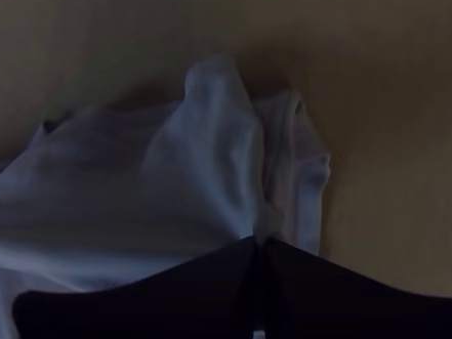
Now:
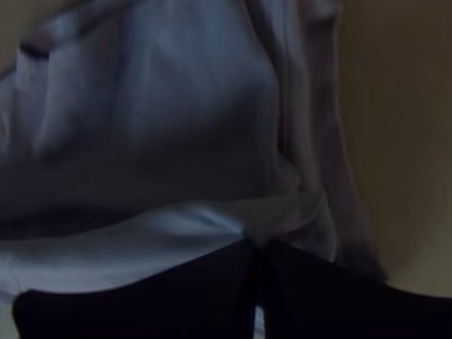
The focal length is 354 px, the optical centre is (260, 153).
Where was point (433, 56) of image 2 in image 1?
[406, 218]
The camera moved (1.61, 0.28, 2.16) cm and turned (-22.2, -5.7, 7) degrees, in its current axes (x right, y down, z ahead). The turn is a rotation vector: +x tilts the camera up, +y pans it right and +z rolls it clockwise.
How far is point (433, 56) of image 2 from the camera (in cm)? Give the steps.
Same point in image 1: (406, 218)
Lens distortion: too large to triangulate
Depth ≈ 16.7 cm
